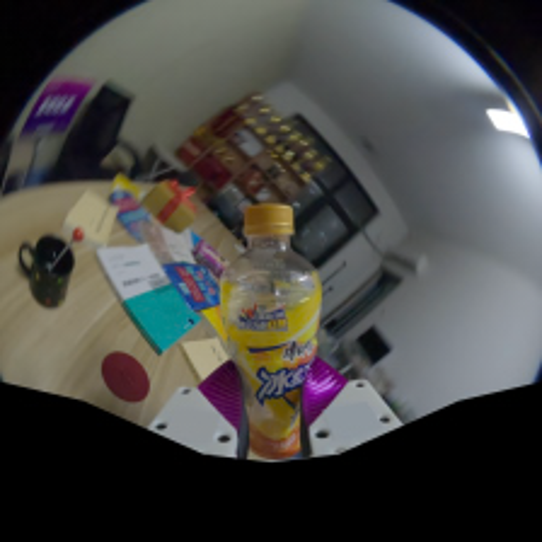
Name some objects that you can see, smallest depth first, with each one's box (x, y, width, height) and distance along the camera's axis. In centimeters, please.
- dark red coaster: [102, 351, 48, 51], 24.3 cm
- teal and white booklet: [97, 244, 104, 109], 41.3 cm
- beige sticky note: [181, 339, 46, 41], 44.0 cm
- blue snack bag: [109, 189, 41, 53], 55.9 cm
- blue snack bag: [162, 261, 58, 49], 61.8 cm
- gold gift box: [143, 181, 53, 51], 68.3 cm
- purple snack package: [194, 240, 31, 38], 79.3 cm
- wooden display shelf: [177, 94, 138, 109], 258.7 cm

